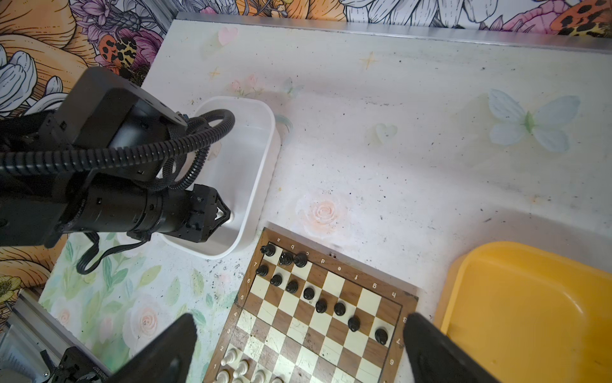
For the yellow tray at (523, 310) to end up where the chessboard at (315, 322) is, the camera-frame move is 25 centimetres to the left, 4 centimetres down and 5 centimetres forward.
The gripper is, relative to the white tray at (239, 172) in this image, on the right.
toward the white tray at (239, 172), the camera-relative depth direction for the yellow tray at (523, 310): farther
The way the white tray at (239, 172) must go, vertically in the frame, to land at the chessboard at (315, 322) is down.
